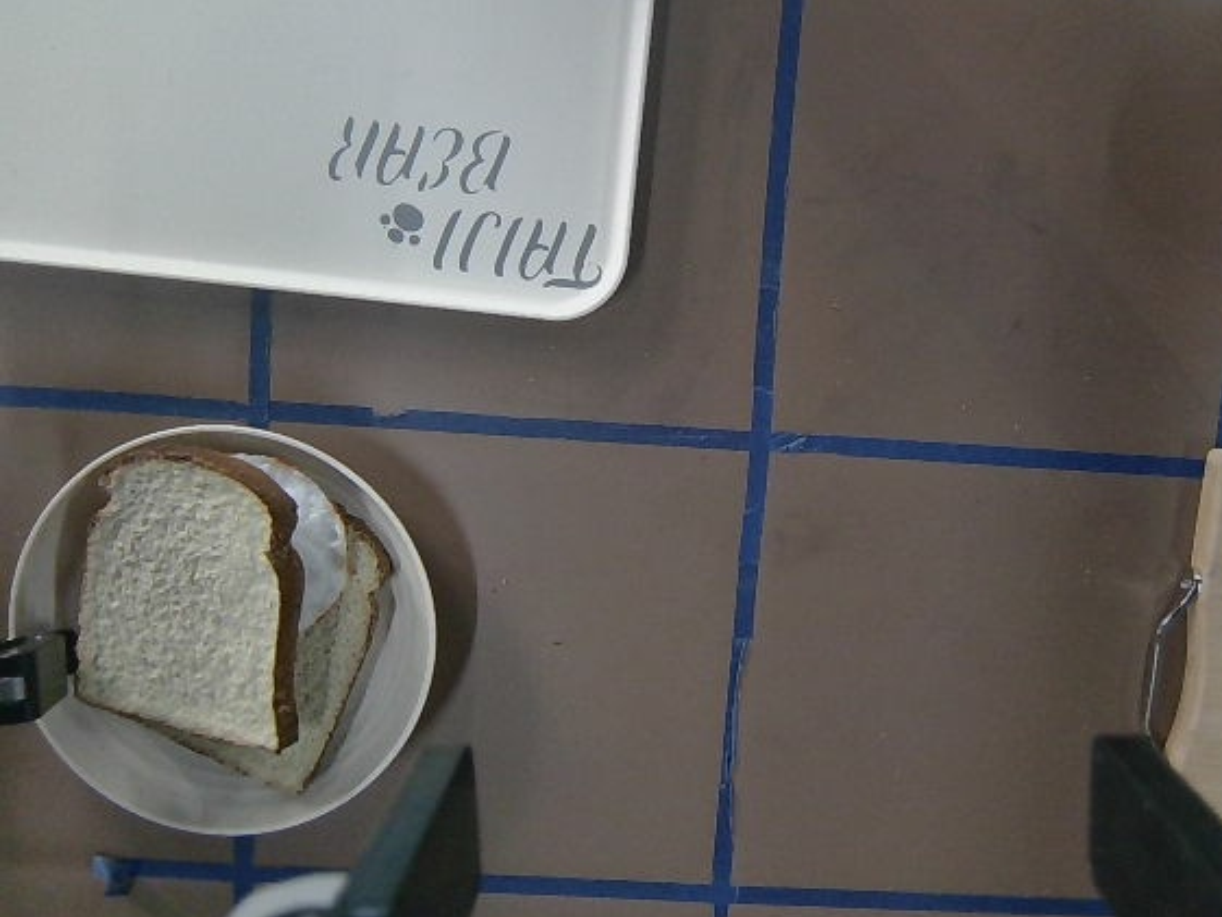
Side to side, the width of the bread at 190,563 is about 10.0cm.
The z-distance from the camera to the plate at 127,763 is 49.1cm.
